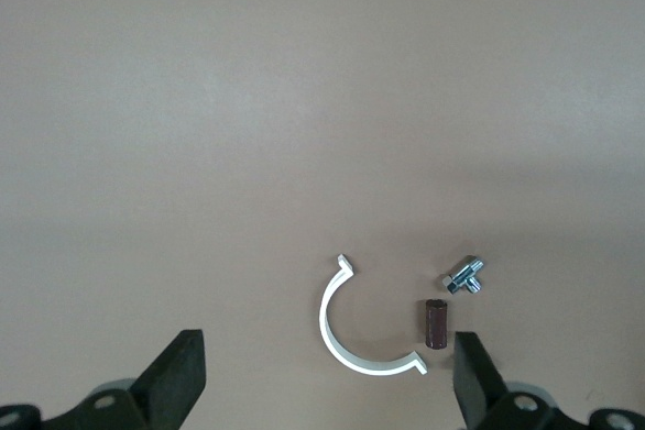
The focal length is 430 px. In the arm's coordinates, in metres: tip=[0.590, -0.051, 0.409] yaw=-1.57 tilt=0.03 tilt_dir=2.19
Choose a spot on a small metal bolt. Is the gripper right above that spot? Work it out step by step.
Small metal bolt: pixel (465, 276)
Going straight down, the gripper lands at: (354, 209)
Offset right in the image ≈ 0.146 m
Offset up in the image ≈ -0.091 m
Image right, in the arm's axes = (cos(yaw), sin(yaw)) = (cos(-1.57), sin(-1.57)) = (0.001, -1.000)
Image up, in the arm's axes = (-sin(yaw), cos(yaw)) = (1.000, 0.001)
Move = offset right × image right + offset up × image up = 0.146 × (0.001, -1.000) + (-0.091) × (1.000, 0.001) = (-0.091, -0.146) m
New position = tip + move = (0.590, -0.051) + (-0.091, -0.146) = (0.499, -0.197) m
Length of the move = √((-0.091)² + (-0.146)²) = 0.172 m
Lined up (within 0.02 m)? 0.172 ≥ 0.02, so no
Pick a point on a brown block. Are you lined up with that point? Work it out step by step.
Brown block: pixel (437, 323)
Going straight down, the gripper lands at: (354, 209)
Offset right in the image ≈ 0.109 m
Offset up in the image ≈ -0.155 m
Image right, in the arm's axes = (cos(yaw), sin(yaw)) = (cos(-1.57), sin(-1.57)) = (0.001, -1.000)
Image up, in the arm's axes = (-sin(yaw), cos(yaw)) = (1.000, 0.001)
Move = offset right × image right + offset up × image up = 0.109 × (0.001, -1.000) + (-0.155) × (1.000, 0.001) = (-0.155, -0.109) m
New position = tip + move = (0.590, -0.051) + (-0.155, -0.109) = (0.435, -0.160) m
Length of the move = √((-0.155)² + (-0.109)²) = 0.189 m
Lined up (within 0.02 m)? 0.189 ≥ 0.02, so no
